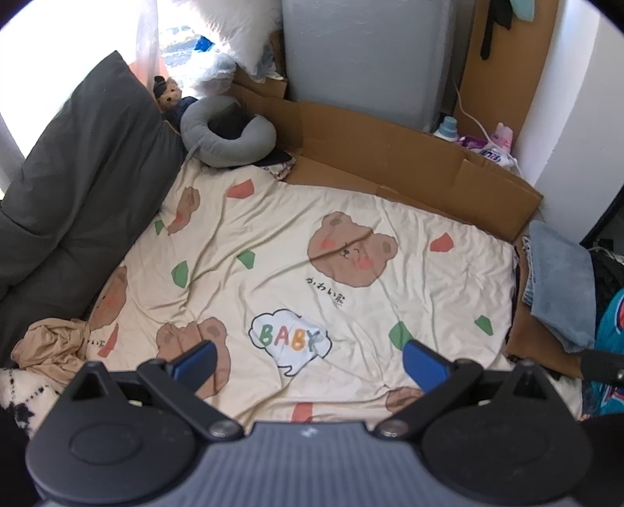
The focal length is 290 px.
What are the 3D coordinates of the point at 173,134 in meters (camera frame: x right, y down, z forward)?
(-0.412, -0.408, 0.735)

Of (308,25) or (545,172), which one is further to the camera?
(308,25)

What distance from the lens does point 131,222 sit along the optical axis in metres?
0.695

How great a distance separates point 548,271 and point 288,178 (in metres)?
0.781

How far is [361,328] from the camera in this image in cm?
59.3

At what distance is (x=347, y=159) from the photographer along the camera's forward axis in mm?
859

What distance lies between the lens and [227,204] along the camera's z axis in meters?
0.755

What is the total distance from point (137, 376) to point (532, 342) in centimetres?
69.4

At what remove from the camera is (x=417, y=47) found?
509 mm

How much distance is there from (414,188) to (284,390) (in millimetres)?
653

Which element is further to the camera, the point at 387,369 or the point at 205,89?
the point at 205,89

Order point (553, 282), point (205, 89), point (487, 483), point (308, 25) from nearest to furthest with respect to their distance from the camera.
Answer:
point (487, 483)
point (553, 282)
point (308, 25)
point (205, 89)

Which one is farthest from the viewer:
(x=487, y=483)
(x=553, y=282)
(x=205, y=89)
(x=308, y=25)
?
(x=205, y=89)

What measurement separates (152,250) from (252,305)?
34.7cm

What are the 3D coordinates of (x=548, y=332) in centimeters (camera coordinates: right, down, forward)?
(53.9, 14.3, 46.6)

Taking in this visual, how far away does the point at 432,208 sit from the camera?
30.84 inches

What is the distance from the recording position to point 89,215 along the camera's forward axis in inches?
22.56

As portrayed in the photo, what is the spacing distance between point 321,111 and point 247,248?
18.24 inches

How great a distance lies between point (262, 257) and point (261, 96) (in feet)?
1.721

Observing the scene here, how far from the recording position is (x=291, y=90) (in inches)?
30.69

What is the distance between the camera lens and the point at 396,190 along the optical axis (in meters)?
0.831

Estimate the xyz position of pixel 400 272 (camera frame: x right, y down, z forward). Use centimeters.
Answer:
(21.9, 0.9, 66.2)

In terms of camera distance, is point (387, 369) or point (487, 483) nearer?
point (487, 483)
